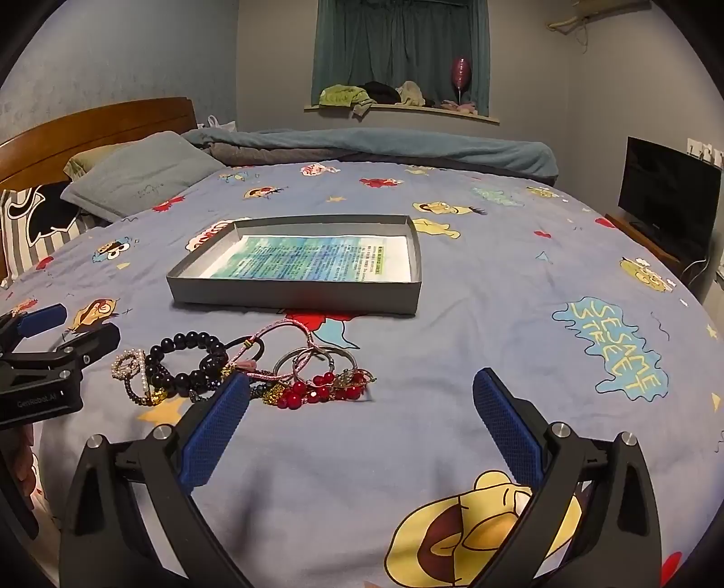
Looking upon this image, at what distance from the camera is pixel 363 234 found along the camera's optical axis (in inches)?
16.58

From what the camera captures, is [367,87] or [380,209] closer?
[380,209]

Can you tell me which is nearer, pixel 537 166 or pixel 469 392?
pixel 469 392

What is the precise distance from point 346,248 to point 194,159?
1073 mm

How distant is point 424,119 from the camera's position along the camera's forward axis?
1886 millimetres

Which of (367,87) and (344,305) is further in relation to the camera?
(367,87)

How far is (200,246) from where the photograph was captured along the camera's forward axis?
1.168 ft

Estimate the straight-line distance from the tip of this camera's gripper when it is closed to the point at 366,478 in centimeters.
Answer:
6.6

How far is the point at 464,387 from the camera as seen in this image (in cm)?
18.3

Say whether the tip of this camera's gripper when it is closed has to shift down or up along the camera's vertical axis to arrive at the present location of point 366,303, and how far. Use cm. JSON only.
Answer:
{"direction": "up", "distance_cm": 3.0}

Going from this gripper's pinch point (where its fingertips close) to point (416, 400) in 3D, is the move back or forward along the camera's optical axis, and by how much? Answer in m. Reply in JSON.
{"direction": "forward", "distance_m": 0.048}

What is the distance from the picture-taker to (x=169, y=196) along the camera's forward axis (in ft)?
2.401

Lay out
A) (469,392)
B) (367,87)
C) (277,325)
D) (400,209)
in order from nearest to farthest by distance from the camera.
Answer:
(469,392), (277,325), (400,209), (367,87)

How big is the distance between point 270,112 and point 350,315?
2465 mm

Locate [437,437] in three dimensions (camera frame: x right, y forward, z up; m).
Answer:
(0.049, 0.151, -0.087)

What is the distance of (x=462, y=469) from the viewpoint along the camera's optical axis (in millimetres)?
132

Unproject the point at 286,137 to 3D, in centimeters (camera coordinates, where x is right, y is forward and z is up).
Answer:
(-33.1, 110.9, 73.6)

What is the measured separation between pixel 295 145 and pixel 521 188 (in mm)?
944

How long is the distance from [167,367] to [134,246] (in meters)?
0.416

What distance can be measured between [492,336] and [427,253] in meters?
0.176

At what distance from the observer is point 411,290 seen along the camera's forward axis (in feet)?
0.826

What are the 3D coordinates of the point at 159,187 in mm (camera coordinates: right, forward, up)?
(-679, 717, 370)

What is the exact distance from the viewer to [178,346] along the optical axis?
0.761ft

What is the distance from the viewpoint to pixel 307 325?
0.839 feet

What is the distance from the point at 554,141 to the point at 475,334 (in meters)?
2.584

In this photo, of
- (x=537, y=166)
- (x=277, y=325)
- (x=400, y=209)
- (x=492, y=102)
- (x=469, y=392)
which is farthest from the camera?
(x=492, y=102)

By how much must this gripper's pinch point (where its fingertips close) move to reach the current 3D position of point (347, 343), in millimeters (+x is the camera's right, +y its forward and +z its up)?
(-10, 105, -4)
